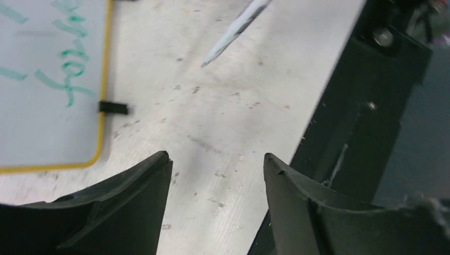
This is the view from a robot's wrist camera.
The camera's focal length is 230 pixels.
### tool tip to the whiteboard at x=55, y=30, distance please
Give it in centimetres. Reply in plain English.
19.8 cm.

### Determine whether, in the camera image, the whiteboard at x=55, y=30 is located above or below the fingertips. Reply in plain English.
The whiteboard at x=55, y=30 appears above the fingertips in the camera image.

